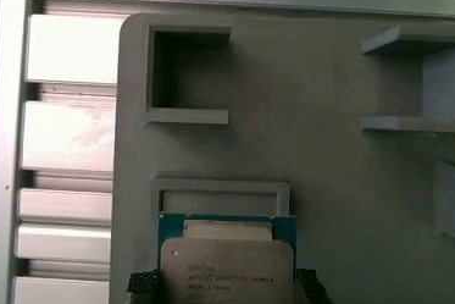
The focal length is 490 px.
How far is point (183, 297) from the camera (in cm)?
14.8
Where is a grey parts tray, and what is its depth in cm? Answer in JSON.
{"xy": [294, 83], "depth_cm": 21.4}
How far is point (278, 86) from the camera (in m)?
0.214
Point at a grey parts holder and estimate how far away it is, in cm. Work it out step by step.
Location: (444, 59)
Endpoints: (423, 130), (425, 25)
Apparent size = sqrt((425 - 423)^2 + (130 - 25)^2) = 105 px
True size: about 3.8 cm
Depth = focal length * true size / apparent size = 490 * 3.8 / 105 = 17.7 cm
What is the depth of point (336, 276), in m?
0.211
